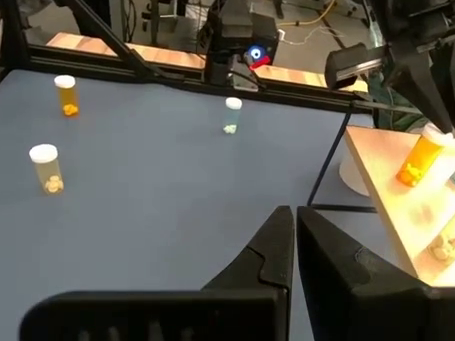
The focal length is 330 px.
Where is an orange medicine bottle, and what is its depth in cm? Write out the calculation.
Pixel: (433, 140)
Edge pixels: (407, 185), (440, 130)
Apparent size = sqrt((440 - 407)**2 + (185 - 130)**2) = 64 px
Actual size ~ 6.2 cm
Depth = focal length * actual size / apparent size = 330 * 6.2 / 64 = 32.0 cm
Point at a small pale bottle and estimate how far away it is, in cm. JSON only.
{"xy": [44, 153], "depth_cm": 37.3}
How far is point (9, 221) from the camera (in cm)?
36.5
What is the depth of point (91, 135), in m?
0.500
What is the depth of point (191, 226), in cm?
41.4
